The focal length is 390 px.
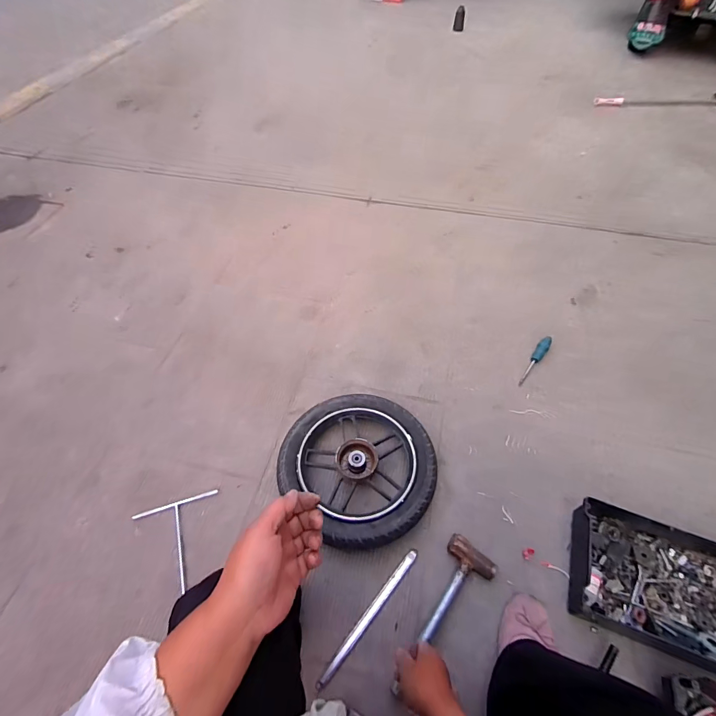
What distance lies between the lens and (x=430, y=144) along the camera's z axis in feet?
6.038

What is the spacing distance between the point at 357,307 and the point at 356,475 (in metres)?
0.552

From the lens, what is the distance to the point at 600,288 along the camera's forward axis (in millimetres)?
1262

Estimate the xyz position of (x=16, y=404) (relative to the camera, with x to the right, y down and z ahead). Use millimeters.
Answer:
(-854, 116, 978)

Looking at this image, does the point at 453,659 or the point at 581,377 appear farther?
the point at 581,377

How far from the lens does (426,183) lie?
1.639 meters

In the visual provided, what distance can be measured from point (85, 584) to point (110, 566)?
1.86 inches

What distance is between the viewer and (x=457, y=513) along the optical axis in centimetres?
82.9

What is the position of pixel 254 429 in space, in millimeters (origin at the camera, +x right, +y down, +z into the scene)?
(-256, 178, 969)

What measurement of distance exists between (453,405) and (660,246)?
1.035 metres

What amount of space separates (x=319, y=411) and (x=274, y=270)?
602 mm

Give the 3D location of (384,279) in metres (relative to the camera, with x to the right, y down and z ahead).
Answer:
(0.089, -0.257, 1.288)

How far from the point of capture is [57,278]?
1314mm

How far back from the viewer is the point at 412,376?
1.073 meters

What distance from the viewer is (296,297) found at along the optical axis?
1244 millimetres

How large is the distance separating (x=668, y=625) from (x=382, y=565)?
52.7 centimetres

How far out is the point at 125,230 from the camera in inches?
55.98

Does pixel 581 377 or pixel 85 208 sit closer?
pixel 581 377

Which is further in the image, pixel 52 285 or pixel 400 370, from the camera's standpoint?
pixel 52 285

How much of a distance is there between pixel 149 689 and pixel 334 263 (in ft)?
3.965

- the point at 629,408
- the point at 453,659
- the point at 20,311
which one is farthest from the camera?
the point at 20,311

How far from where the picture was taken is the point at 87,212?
4.879 ft

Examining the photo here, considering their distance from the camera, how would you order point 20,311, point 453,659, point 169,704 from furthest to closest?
point 20,311 > point 453,659 > point 169,704
